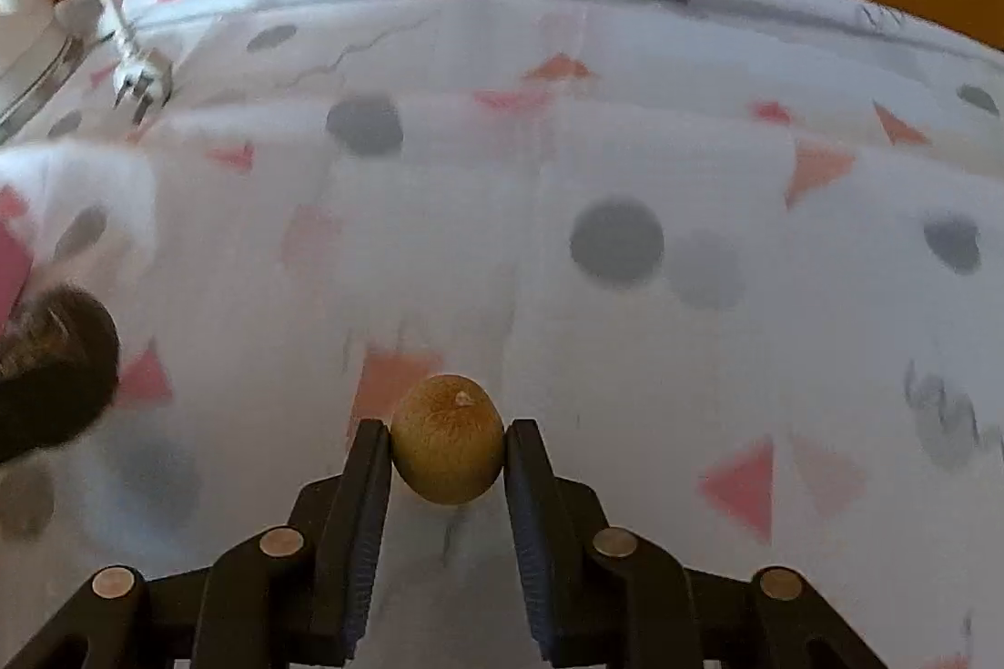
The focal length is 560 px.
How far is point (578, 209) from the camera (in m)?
0.18
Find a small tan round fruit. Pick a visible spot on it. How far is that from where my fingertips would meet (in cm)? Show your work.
Where the fingertips would meet: at (450, 439), depth: about 12.9 cm
Small tan round fruit: at (445, 429), depth: about 11.3 cm
Ahead = object depth - fingertip depth = 11.3 - 12.9 = -1.6 cm
Right of the fingertips: about -0.1 cm
Down from the fingertips: about -0.7 cm
Distance = sqrt(ahead^2 + right^2 + down^2) = sqrt((-1.6)^2 + (-0.1)^2 + (-0.7)^2) = 1.7 cm
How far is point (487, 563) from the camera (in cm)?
12.4
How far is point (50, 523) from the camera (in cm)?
13.3
